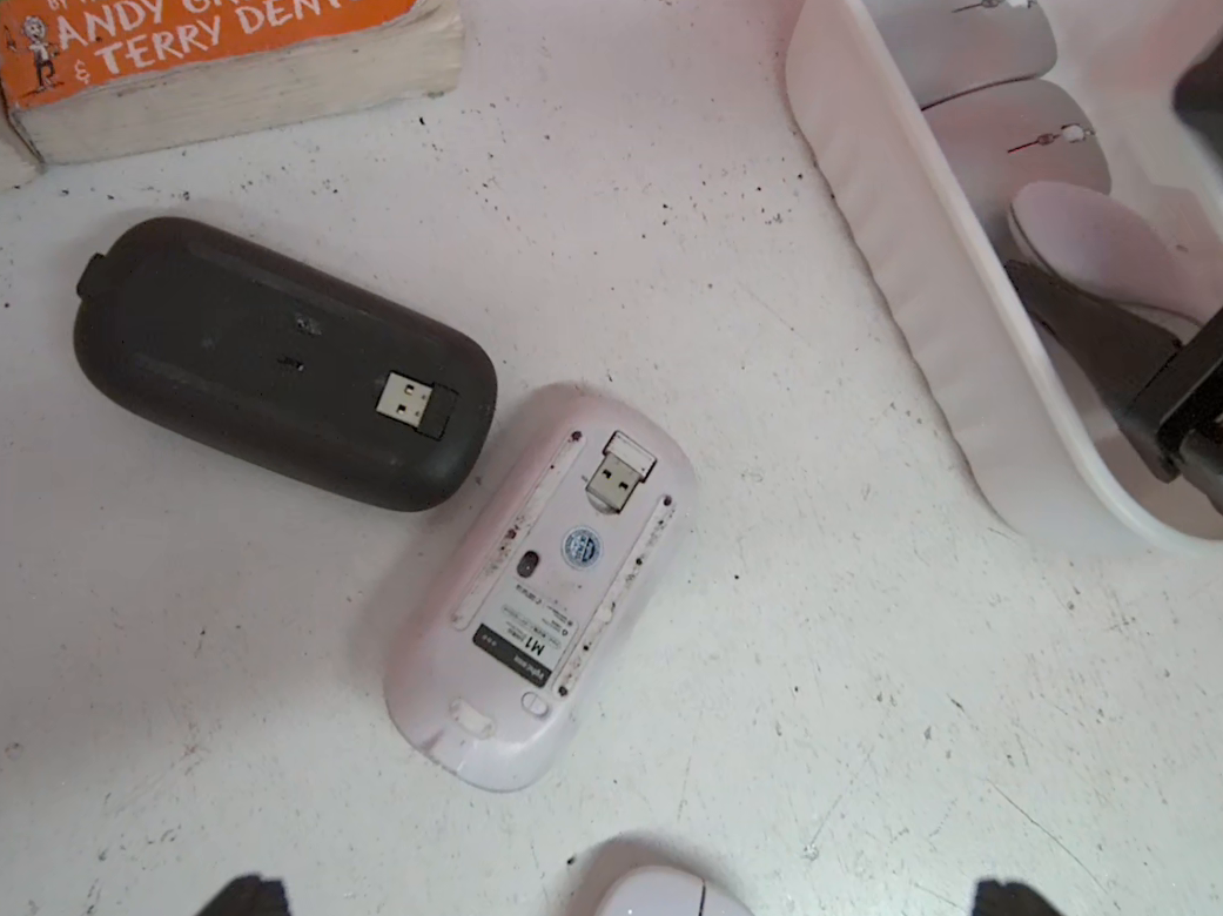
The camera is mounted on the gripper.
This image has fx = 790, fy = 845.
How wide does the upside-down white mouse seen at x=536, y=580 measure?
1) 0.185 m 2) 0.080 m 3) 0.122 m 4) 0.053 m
4)
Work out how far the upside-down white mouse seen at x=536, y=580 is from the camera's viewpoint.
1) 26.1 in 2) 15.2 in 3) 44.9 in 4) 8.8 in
4)
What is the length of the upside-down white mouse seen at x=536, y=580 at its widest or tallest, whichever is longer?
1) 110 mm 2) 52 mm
1)
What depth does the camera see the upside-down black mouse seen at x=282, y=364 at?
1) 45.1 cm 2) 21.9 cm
2)
